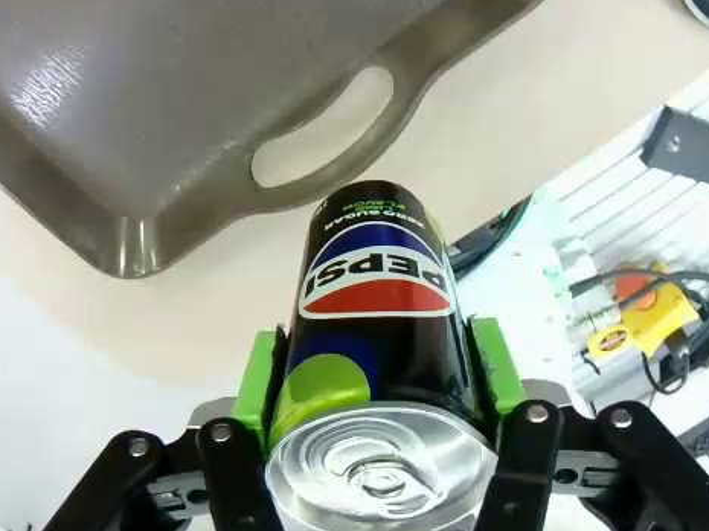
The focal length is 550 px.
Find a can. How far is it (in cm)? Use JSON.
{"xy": [380, 453], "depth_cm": 10.0}
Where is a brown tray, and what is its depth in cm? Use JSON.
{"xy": [116, 0], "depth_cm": 22.7}
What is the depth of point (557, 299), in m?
0.495
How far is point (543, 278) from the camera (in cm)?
50.3
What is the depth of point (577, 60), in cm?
26.5
